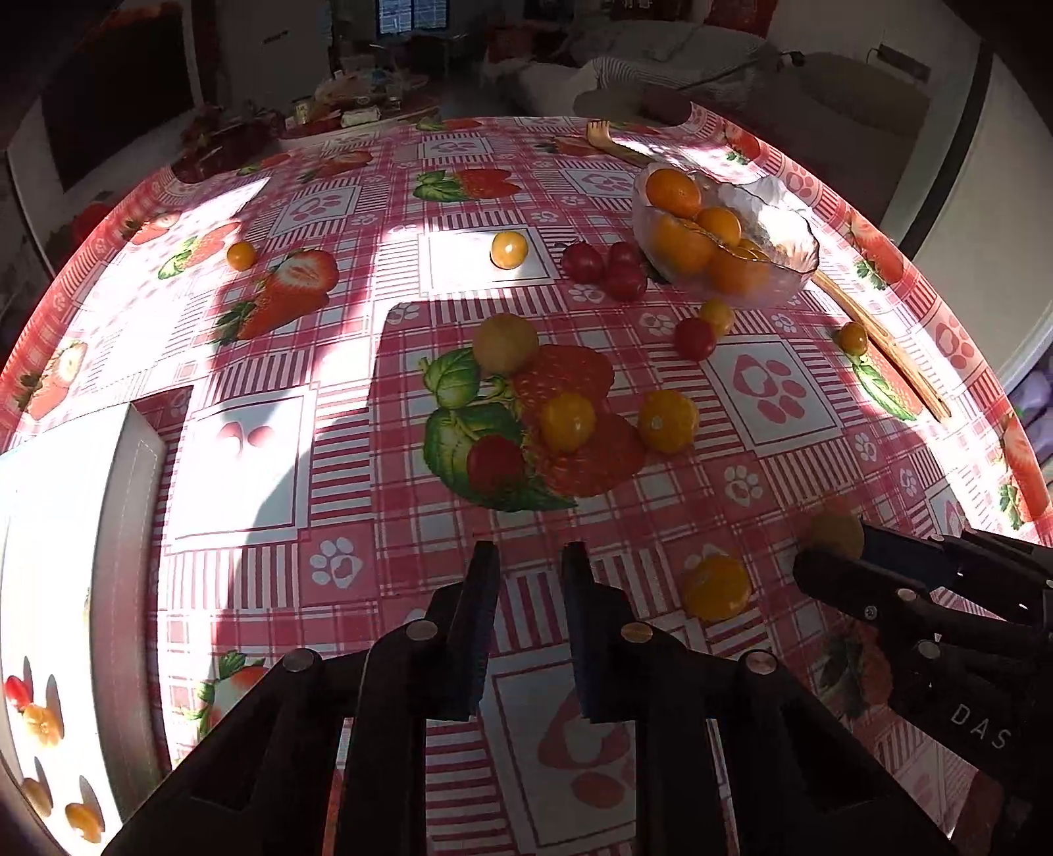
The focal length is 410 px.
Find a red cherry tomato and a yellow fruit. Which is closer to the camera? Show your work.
Red cherry tomato: pixel (495, 459), depth ≈ 14.7 cm
Yellow fruit: pixel (716, 587), depth ≈ 11.1 cm
Depths: 11.1 < 14.7
Answer: yellow fruit
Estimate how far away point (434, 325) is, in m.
0.18
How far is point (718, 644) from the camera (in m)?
0.12
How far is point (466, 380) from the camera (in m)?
0.17
